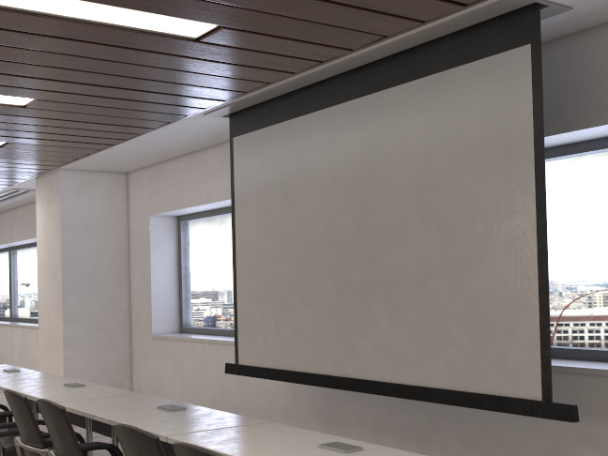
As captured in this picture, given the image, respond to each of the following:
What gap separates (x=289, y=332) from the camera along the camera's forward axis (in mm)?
6374

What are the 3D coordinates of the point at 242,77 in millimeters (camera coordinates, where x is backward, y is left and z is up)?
(-4058, 298, 726)

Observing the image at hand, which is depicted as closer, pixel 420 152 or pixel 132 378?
pixel 420 152

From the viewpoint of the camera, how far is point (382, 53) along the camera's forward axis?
17.6 feet

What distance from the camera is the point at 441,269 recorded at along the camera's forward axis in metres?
5.07

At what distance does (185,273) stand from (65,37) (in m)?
6.85

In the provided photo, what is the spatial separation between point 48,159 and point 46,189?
163 inches

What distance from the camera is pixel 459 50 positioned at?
5.00 meters

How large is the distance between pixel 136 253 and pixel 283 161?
426 cm

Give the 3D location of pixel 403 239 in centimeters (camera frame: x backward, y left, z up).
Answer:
(-535, -64, -8)

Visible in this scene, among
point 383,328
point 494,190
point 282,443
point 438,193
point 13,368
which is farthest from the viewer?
point 13,368

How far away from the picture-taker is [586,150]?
17.9ft

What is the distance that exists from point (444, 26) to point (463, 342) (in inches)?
72.3

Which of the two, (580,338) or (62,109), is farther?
(580,338)

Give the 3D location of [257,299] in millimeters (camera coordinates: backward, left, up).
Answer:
(-6749, 379, -585)

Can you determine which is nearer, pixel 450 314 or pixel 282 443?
pixel 282 443

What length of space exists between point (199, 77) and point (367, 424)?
3.57 meters

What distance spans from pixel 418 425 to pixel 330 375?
0.78m

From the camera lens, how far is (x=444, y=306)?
16.5ft

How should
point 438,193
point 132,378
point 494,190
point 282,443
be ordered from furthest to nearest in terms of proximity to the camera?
point 132,378 > point 438,193 > point 494,190 > point 282,443

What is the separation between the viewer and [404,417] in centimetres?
623

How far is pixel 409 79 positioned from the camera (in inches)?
211

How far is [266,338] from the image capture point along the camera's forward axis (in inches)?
261
